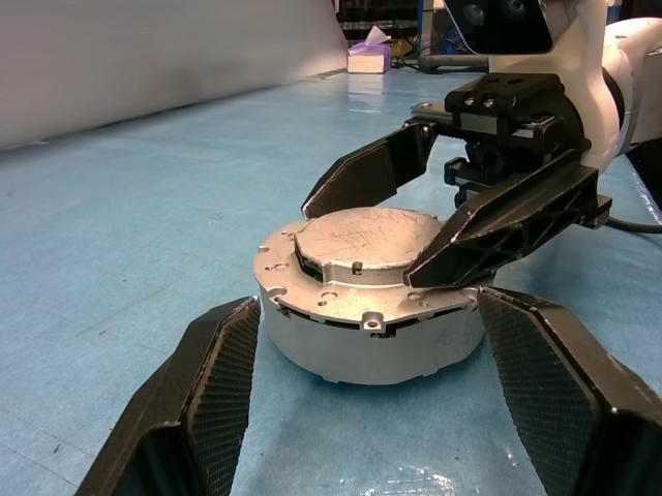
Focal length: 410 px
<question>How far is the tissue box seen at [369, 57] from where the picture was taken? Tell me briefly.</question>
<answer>About 984 mm.</answer>
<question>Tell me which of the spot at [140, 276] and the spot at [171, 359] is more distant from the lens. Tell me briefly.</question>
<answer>It's the spot at [140, 276].</answer>
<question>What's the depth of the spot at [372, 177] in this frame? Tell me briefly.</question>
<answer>183 mm or so.</answer>
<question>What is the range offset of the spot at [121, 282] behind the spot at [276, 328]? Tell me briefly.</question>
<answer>Close to 73 mm.</answer>
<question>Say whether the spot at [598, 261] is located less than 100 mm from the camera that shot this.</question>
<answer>Nope</answer>
